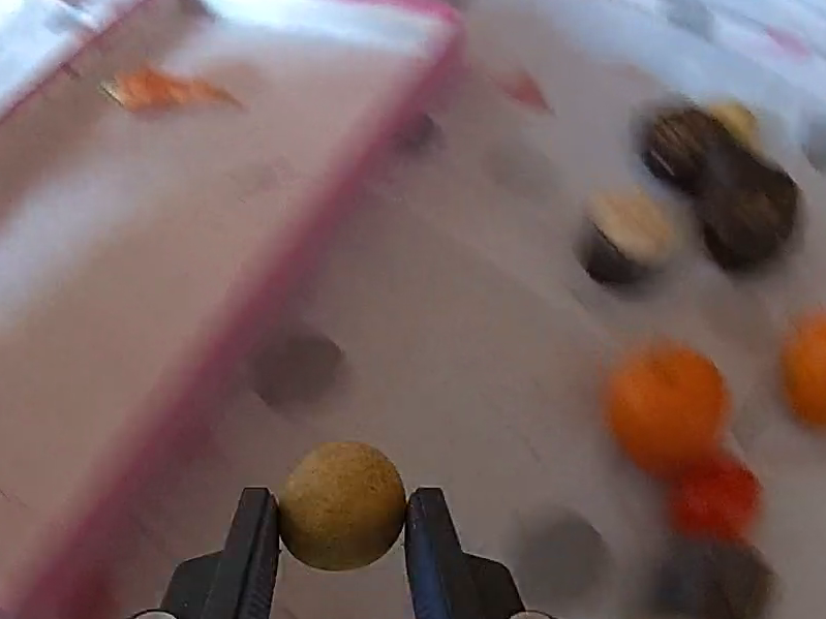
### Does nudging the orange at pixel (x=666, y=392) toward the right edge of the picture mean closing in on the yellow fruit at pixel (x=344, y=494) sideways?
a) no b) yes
a)

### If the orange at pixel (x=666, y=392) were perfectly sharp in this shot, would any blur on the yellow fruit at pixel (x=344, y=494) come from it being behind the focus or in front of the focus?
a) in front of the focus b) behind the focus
a)

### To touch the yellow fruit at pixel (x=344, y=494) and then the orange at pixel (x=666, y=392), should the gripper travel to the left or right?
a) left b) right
b)

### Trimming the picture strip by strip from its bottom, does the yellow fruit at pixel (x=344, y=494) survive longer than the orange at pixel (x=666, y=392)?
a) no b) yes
a)

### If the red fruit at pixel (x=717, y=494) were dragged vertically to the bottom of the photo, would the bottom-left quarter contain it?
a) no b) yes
a)

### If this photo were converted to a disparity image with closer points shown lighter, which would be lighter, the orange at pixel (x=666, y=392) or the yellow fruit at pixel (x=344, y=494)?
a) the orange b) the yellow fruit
b)

